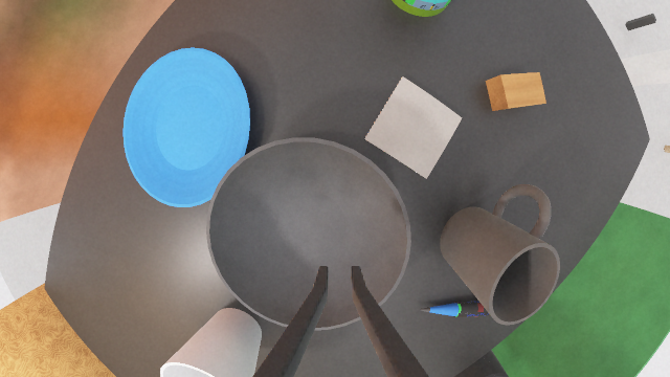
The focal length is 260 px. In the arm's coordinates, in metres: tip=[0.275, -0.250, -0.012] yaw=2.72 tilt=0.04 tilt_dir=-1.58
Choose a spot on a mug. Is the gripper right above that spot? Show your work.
Mug: at (493, 250)
Going straight down, the gripper lands at: (340, 228)
Error right in the image ~ 0.107 m
Error up in the image ~ 0.005 m (measured in the arm's xy plane; from this camera angle, the point appears below the landing spot)
Image right, in the arm's axes = (cos(yaw), sin(yaw)) = (cos(2.72), sin(2.72)) = (-0.912, 0.409)
Image up, in the arm's axes = (-sin(yaw), cos(yaw)) = (-0.409, -0.912)
Move = error right * image right + error up * image up = 0.107 * (-0.912, 0.409) + 0.005 * (-0.409, -0.912) = (-0.100, 0.039) m
Goal = tip + move = (0.275, -0.250) + (-0.100, 0.039) = (0.175, -0.211) m
Length of the move = sqrt((-0.100)**2 + 0.039**2) = 0.107 m
Lined up (within 0.02 m)? 0.107 >= 0.02, so no
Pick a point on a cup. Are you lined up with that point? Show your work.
Cup: at (219, 348)
Going straight down, the gripper lands at: (340, 228)
Error right in the image ~ -0.107 m
Error up in the image ~ -0.095 m
Image right, in the arm's axes = (cos(yaw), sin(yaw)) = (cos(2.72), sin(2.72)) = (-0.912, 0.409)
Image up, in the arm's axes = (-sin(yaw), cos(yaw)) = (-0.409, -0.912)
Move = error right * image right + error up * image up = -0.107 * (-0.912, 0.409) + (-0.095) * (-0.409, -0.912) = (0.136, 0.043) m
Goal = tip + move = (0.275, -0.250) + (0.136, 0.043) = (0.411, -0.207) m
Length of the move = sqrt(0.136**2 + 0.043**2) = 0.143 m
Lined up (within 0.02 m)? 0.143 >= 0.02, so no
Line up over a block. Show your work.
Block: at (515, 90)
Going straight down, the gripper lands at: (340, 228)
Error right in the image ~ 0.160 m
Error up in the image ~ 0.129 m
Image right, in the arm's axes = (cos(yaw), sin(yaw)) = (cos(2.72), sin(2.72)) = (-0.912, 0.409)
Image up, in the arm's axes = (-sin(yaw), cos(yaw)) = (-0.409, -0.912)
Move = error right * image right + error up * image up = 0.160 * (-0.912, 0.409) + 0.129 * (-0.409, -0.912) = (-0.199, -0.052) m
Goal = tip + move = (0.275, -0.250) + (-0.199, -0.052) = (0.076, -0.302) m
Length of the move = sqrt((-0.199)**2 + (-0.052)**2) = 0.206 m
Lined up to begin with (within 0.02 m)? 0.206 >= 0.02, so no
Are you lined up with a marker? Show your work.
Marker: at (460, 309)
Going straight down, the gripper lands at: (340, 228)
Error right in the image ~ 0.127 m
Error up in the image ~ -0.093 m
Image right, in the arm's axes = (cos(yaw), sin(yaw)) = (cos(2.72), sin(2.72)) = (-0.912, 0.409)
Image up, in the arm's axes = (-sin(yaw), cos(yaw)) = (-0.409, -0.912)
Move = error right * image right + error up * image up = 0.127 * (-0.912, 0.409) + (-0.093) * (-0.409, -0.912) = (-0.078, 0.137) m
Goal = tip + move = (0.275, -0.250) + (-0.078, 0.137) = (0.197, -0.113) m
Length of the move = sqrt((-0.078)**2 + 0.137**2) = 0.158 m
Lined up (within 0.02 m)? 0.158 >= 0.02, so no
